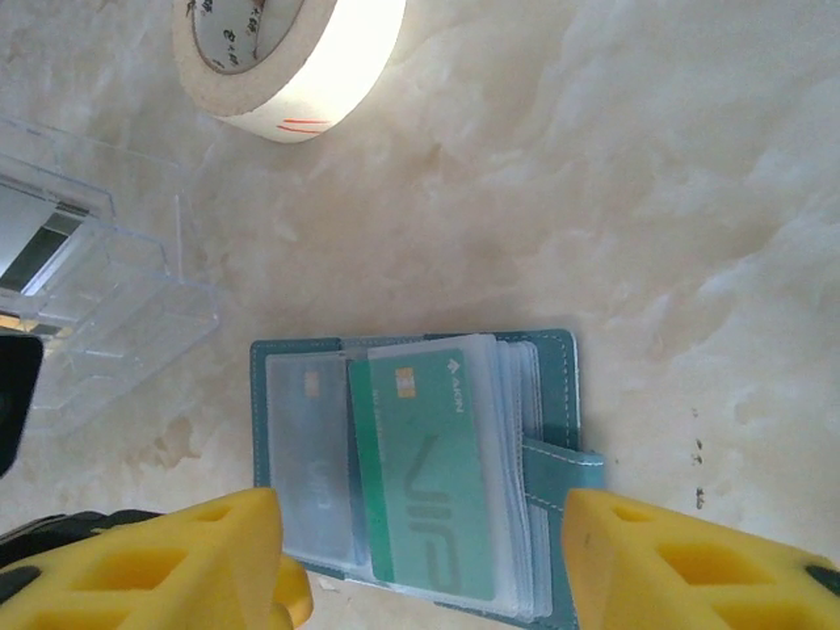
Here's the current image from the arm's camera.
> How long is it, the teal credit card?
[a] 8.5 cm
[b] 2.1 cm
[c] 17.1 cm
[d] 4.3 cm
a
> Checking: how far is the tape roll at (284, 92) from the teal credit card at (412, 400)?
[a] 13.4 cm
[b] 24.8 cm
a
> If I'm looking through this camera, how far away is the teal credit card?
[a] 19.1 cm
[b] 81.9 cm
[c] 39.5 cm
a
